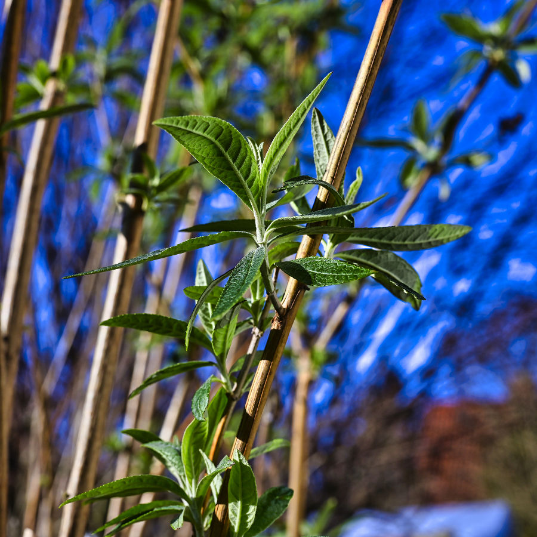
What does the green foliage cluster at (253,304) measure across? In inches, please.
5.5
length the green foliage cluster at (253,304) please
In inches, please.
8.0
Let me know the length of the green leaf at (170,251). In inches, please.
2.8
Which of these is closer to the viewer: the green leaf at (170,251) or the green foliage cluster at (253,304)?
green leaf
